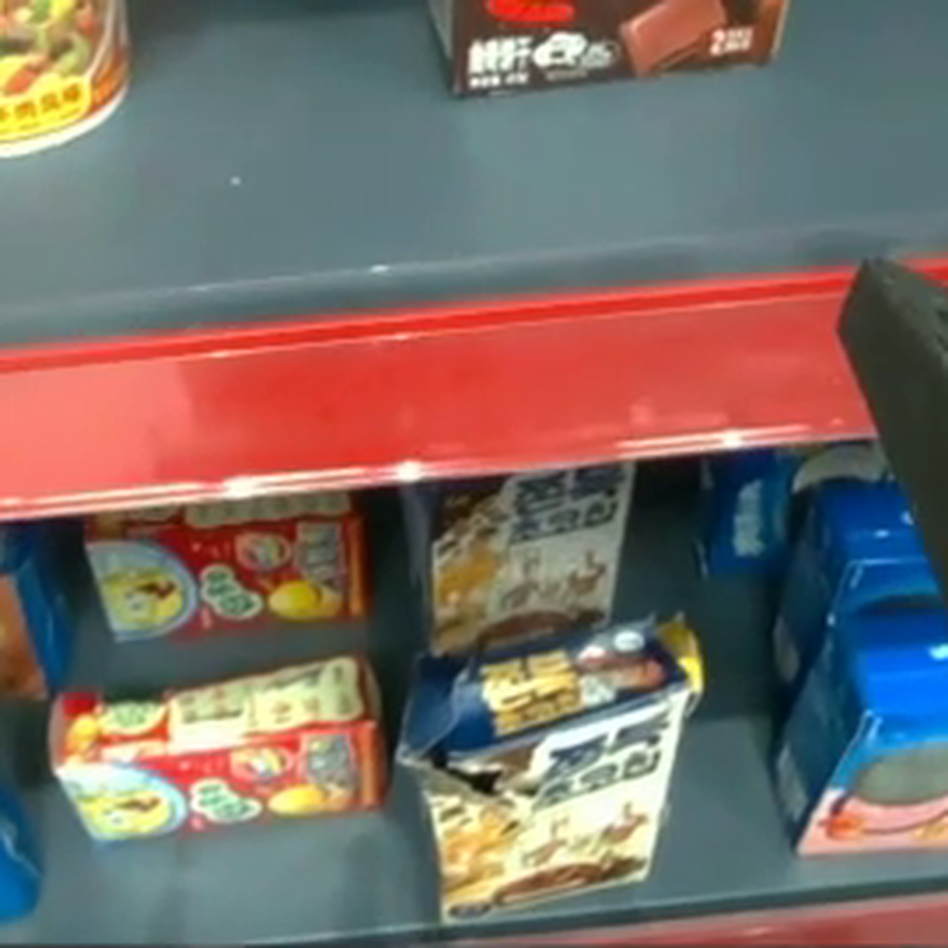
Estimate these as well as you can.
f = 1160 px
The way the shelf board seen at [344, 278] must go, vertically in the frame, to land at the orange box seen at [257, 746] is down.
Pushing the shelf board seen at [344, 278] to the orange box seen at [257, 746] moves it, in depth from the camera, farther
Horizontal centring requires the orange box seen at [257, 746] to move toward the right.
